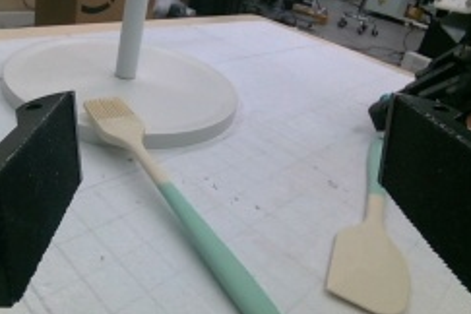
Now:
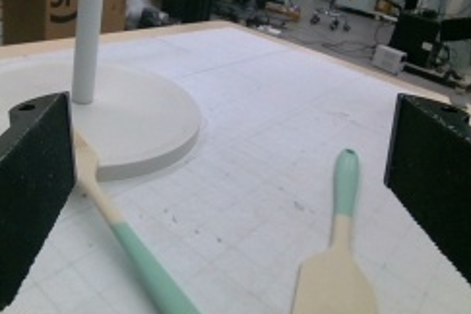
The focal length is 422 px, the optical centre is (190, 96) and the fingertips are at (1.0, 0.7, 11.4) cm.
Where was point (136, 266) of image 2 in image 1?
[182, 223]
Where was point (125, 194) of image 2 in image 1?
[168, 161]
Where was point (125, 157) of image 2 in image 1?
[168, 128]
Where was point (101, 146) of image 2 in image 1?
[146, 116]
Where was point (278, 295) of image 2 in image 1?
[314, 259]
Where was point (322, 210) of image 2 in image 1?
[355, 189]
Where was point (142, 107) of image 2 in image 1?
[182, 86]
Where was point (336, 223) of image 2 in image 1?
[370, 201]
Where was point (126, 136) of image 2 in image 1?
[169, 110]
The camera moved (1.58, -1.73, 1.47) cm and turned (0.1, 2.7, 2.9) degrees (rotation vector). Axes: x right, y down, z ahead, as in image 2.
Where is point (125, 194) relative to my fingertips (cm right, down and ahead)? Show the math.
In image 1: (168, 161)
Lens distortion: small
Corrected for the turn = (168, 161) rotated by (-0.1, -2.7, -2.9) degrees = (151, 164)
Shift in y = 164 − 194 = -30 px
Pixels from centre = 164 − 96 = 68 px
Depth = (focal length × move down − pixels from centre × move ahead) ÷ shift = (422 × (-1.73) − 68 × 1.47) ÷ (-30) = (-730.06 − 99.96) ÷ (-30) = -830.02 ÷ (-30) = 27.7 cm
Right of the camera = (x − centre x) × depth ÷ focal length = (125 − 190) × 27.7 ÷ 422 = -4.3 cm
Down from the camera = (y − centre y) × depth ÷ focal length = (194 − 96) × 27.7 ÷ 422 = 6.4 cm
From the fingertips = (right, down, depth) − fingertips = (-4.3, 6.4, 27.7) − (1.0, 0.7, 11.4) = (-5.3, 5.7, 16.3) cm
If I closed now, would that point be between the fingertips? no
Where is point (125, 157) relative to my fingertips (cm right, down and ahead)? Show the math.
In image 1: (168, 128)
Lens distortion: small
Corrected for the turn = (168, 128) rotated by (-0.1, -2.7, -2.9) degrees = (150, 130)
Shift in y = 130 − 157 = -27 px
Pixels from centre = 130 − 96 = 34 px
Depth = (focal length × move down − pixels from centre × move ahead) ÷ shift = (422 × (-1.73) − 34 × 1.47) ÷ (-27) = (-730.06 − 49.98) ÷ (-27) = -780.04 ÷ (-27) = 28.9 cm
Right of the camera = (x − centre x) × depth ÷ focal length = (125 − 190) × 28.9 ÷ 422 = -4.5 cm
Down from the camera = (y − centre y) × depth ÷ focal length = (157 − 96) × 28.9 ÷ 422 = 4.2 cm
From the fingertips = (right, down, depth) − fingertips = (-4.5, 4.2, 28.9) − (1.0, 0.7, 11.4) = (-5.5, 3.5, 17.5) cm
If I closed now, would that point be between the fingertips? no
